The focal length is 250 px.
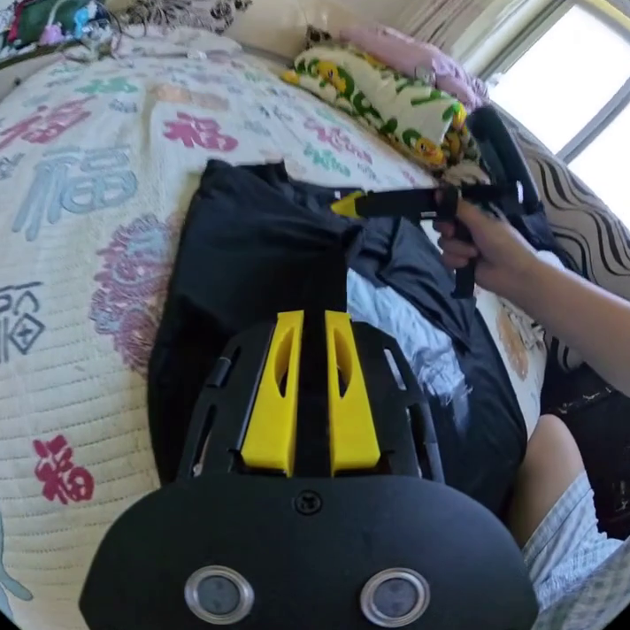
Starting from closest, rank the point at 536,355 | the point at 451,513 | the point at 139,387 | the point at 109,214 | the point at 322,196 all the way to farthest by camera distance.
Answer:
the point at 451,513 → the point at 139,387 → the point at 109,214 → the point at 322,196 → the point at 536,355

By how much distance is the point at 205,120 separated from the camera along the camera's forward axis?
1.007ft

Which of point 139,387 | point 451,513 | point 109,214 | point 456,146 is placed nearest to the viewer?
point 451,513

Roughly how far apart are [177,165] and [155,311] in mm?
193

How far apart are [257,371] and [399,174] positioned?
0.718m

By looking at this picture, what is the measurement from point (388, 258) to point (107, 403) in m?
0.324

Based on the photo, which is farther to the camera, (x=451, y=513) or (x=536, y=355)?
(x=536, y=355)

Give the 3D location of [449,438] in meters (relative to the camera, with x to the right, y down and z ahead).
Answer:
(0.144, 0.133, 0.227)

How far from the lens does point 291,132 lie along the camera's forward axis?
412mm

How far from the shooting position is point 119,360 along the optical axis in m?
0.129

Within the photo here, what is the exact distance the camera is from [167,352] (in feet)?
0.486

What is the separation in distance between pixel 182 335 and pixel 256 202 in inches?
6.30

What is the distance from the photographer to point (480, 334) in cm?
36.1

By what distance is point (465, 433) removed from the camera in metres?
0.243

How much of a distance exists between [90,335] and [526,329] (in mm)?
781

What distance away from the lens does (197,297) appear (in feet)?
0.562

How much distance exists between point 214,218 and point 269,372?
0.184 metres

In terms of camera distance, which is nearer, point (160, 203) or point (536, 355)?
point (160, 203)

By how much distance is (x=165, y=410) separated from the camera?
13.2 cm

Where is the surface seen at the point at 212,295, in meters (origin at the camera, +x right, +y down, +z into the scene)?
(-0.078, -0.014, 0.180)

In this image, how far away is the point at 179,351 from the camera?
0.154 m

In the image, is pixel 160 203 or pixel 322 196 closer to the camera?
pixel 160 203

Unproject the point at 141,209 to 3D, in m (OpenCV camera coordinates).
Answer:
(-0.161, -0.096, 0.184)
